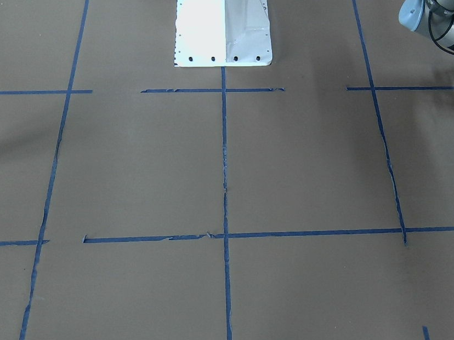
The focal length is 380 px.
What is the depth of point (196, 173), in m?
0.890
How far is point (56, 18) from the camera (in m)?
1.073
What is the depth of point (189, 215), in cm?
85.0
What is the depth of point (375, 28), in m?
1.116
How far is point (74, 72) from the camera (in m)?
0.999
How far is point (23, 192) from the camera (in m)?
0.853
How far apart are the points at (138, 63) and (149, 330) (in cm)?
68.5
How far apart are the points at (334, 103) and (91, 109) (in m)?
0.624
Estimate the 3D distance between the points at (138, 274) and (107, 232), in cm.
11.8
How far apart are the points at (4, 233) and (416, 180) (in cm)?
94.4
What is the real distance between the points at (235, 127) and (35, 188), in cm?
48.3
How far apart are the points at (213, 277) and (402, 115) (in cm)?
63.6
